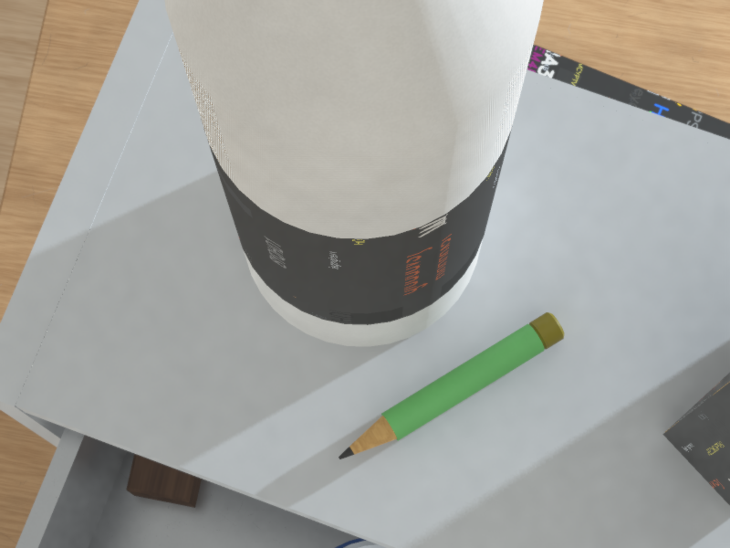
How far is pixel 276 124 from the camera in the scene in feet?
1.175

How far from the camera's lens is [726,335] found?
586 millimetres

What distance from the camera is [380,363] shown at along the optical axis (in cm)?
58.5

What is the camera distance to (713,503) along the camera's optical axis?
0.572m

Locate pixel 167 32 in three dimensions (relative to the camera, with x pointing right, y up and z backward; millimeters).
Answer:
(-75, 92, -614)

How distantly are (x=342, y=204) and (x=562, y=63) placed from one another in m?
0.825

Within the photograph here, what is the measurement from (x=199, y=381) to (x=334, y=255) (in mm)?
145

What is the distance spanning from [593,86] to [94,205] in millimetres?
666

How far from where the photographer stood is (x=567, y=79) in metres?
1.198

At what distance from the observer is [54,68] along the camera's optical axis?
4.004 feet

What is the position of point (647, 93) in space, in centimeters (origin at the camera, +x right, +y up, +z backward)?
(20.9, 13.3, -119.5)

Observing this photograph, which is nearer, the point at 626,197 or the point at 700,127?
the point at 626,197

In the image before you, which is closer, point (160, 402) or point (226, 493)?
point (160, 402)

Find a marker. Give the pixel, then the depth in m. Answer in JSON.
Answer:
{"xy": [460, 383], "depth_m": 0.571}

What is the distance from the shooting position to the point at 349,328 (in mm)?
554

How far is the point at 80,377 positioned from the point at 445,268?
0.504 ft

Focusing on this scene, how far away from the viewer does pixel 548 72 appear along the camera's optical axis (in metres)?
1.199

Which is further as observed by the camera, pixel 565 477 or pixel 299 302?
pixel 565 477
